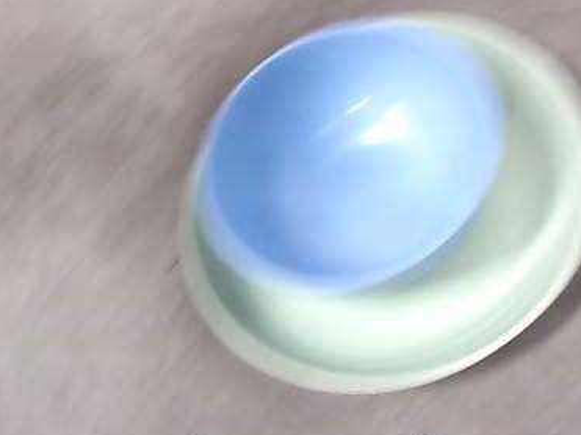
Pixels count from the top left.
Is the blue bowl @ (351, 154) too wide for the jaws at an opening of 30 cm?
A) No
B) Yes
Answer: A)
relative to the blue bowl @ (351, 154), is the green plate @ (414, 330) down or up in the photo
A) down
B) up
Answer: A)
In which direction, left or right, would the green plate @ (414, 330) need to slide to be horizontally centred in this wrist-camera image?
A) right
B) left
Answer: B)
